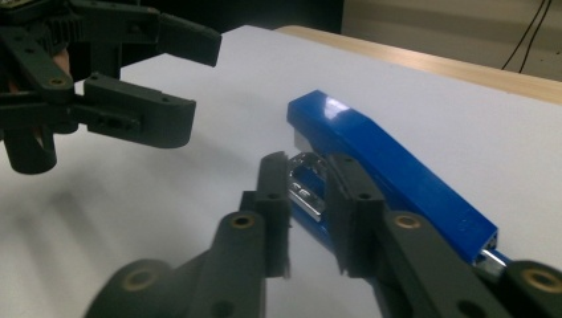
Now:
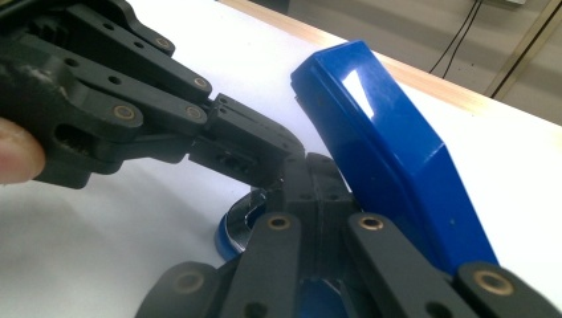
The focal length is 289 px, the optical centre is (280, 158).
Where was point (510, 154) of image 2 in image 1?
[547, 124]
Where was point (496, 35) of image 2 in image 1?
out of view
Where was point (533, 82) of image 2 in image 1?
out of view
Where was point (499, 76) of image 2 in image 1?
out of view
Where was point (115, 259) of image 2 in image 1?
[209, 205]
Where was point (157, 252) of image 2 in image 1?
[235, 201]
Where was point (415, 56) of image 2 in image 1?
[483, 54]
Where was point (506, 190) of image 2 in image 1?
[536, 153]
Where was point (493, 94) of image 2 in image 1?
out of view
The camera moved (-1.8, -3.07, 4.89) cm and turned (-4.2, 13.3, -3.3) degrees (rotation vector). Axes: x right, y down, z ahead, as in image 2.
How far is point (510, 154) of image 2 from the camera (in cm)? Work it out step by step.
Match in image 1: (547, 124)
Lens distortion: small
Without the rotation = (547, 124) rotated by (4.2, -13.3, 3.3) degrees = (446, 121)
Shift in x = 446 - 510 = -64 px
Pixels from centre = 446 - 280 = 166 px
Depth = (focal length · move right - pixels from centre · move ahead) / shift = (289 · (-1.8) - 166 · 4.89) / (-64) = (-520.2 - 811.74) / (-64) = -1331.94 / (-64) = 20.8 cm
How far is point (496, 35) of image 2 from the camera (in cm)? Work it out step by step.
Match in image 1: out of view, so can't triangulate
Depth ≈ 105.4 cm
